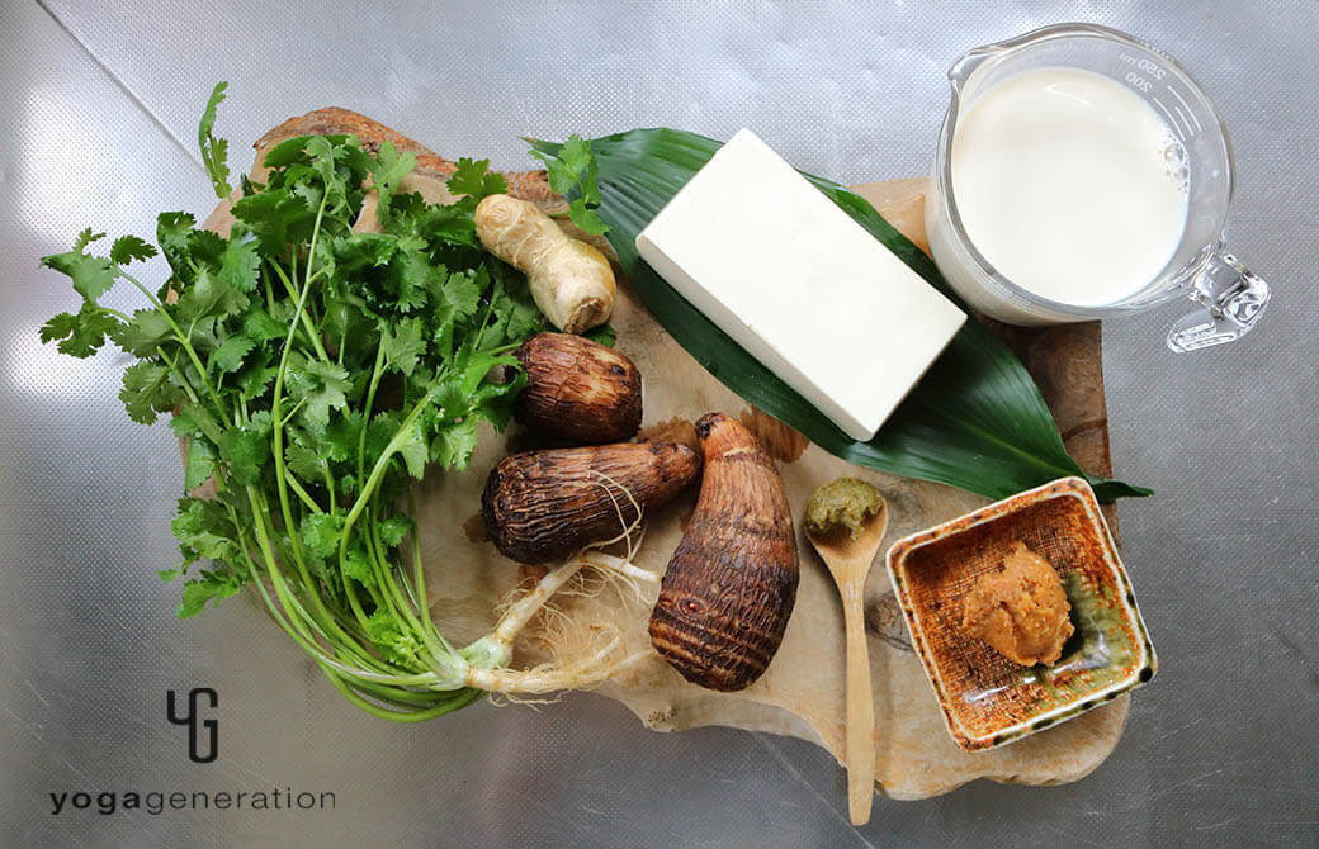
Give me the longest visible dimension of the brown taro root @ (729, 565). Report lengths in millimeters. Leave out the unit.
102

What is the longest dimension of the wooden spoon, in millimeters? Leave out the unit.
141

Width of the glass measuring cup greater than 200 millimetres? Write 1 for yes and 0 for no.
0

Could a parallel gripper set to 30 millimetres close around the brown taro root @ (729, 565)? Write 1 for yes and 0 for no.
0

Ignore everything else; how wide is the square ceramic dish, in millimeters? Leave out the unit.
95

